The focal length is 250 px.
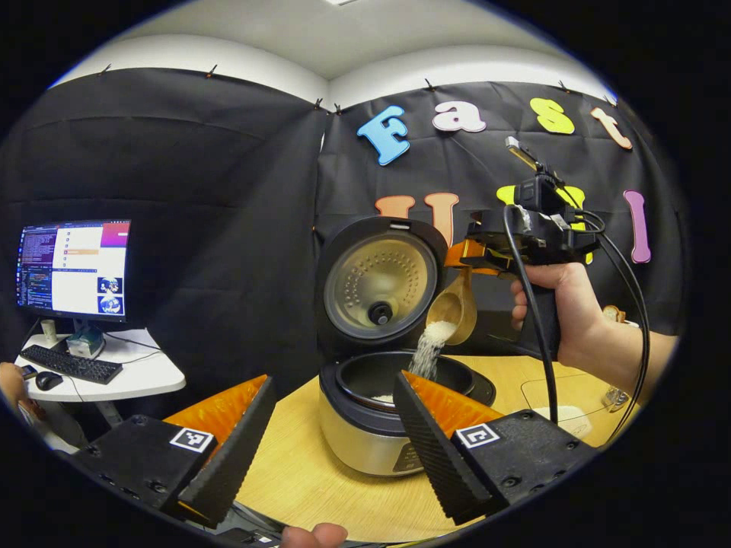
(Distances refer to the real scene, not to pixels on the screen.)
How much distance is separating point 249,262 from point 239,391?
2.609 feet

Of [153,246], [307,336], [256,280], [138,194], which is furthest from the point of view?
[307,336]

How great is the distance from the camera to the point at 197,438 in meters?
0.05

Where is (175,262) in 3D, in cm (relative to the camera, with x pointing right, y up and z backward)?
(-64.3, 4.6, -63.8)

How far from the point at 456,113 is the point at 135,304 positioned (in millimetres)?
1432

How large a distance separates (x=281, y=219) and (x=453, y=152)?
0.71 m

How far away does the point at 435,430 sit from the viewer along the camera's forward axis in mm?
76

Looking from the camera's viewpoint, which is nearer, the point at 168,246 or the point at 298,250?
the point at 168,246

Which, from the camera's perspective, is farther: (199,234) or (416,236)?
(199,234)

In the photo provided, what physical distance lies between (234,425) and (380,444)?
0.19 meters

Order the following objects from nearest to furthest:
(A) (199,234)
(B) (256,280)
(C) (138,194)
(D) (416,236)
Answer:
(D) (416,236) → (C) (138,194) → (A) (199,234) → (B) (256,280)

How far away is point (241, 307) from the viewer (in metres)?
0.78

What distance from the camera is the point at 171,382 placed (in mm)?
310

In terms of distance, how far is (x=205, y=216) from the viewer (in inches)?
27.05

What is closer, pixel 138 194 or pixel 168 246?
pixel 138 194

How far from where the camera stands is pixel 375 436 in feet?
0.64

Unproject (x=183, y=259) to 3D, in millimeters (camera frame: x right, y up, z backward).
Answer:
(-621, 58, -660)

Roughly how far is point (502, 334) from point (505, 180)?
55.2 centimetres

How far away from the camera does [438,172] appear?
0.77m

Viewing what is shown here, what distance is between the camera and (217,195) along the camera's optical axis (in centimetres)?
70.1

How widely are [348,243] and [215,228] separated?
0.67 metres

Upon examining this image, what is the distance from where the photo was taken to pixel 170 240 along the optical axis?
606 millimetres

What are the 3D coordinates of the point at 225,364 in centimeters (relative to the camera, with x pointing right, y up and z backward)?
(-51.3, -38.6, -72.9)
